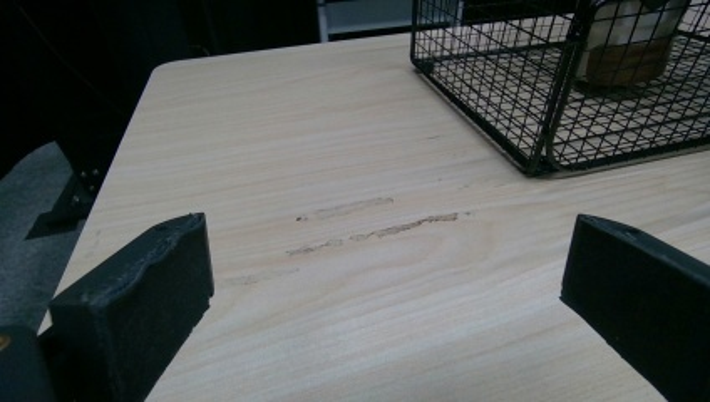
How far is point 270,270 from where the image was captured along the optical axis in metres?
0.181

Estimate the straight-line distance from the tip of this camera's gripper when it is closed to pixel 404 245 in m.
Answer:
0.079

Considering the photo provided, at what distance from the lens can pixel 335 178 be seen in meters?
0.238

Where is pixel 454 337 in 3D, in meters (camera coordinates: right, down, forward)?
(0.041, 0.056, 0.148)

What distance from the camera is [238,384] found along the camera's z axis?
0.454ft

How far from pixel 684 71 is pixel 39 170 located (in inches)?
75.78

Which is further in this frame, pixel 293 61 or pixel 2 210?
pixel 2 210

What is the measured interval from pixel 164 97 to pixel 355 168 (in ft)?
0.764

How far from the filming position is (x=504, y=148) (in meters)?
0.248

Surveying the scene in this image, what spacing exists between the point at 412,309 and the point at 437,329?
1.4 cm

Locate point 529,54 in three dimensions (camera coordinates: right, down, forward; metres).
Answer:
(0.191, -0.161, 0.396)

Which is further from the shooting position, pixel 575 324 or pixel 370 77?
pixel 370 77

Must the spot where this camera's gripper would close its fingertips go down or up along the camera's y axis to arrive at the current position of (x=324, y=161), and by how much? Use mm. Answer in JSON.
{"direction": "up", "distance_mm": 35}

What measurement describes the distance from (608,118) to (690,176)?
0.077m

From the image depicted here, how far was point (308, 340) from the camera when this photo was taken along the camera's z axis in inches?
5.95

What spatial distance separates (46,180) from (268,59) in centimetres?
145.2

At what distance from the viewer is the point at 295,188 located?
0.233 meters

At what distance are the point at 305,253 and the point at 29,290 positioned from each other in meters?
1.188

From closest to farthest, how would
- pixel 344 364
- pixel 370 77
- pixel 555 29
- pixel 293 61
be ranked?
pixel 344 364
pixel 370 77
pixel 293 61
pixel 555 29

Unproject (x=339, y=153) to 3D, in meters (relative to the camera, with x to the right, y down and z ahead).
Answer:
(-0.012, -0.035, 0.262)

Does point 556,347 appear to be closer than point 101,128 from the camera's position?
Yes

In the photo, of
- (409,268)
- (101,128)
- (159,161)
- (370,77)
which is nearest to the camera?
(409,268)

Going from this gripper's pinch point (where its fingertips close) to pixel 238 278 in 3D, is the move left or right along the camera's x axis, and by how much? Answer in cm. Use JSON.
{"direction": "left", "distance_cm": 6.7}

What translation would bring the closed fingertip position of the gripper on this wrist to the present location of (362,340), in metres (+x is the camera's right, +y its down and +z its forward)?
(-0.007, 0.050, 0.036)

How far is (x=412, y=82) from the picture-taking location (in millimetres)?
353

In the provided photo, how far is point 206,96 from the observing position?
354 millimetres

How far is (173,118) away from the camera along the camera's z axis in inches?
12.65
